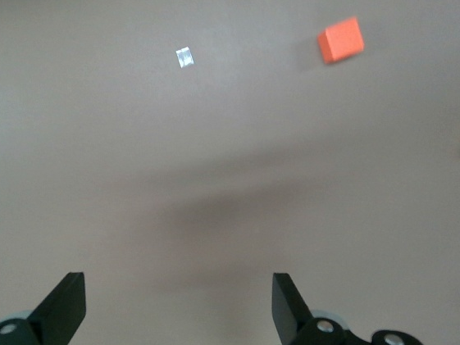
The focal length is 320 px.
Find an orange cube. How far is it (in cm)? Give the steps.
Position in the image: (340, 41)
Edges: (335, 25), (346, 56)
Size in pixels = sqrt((346 - 335)^2 + (56 - 25)^2) = 33 px
Actual size: about 5.2 cm
Distance = focal length * actual size / size in pixels = 320 * 5.2 / 33 = 50.4 cm
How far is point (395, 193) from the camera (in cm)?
57.6
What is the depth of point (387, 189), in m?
0.575
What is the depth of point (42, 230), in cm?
64.2
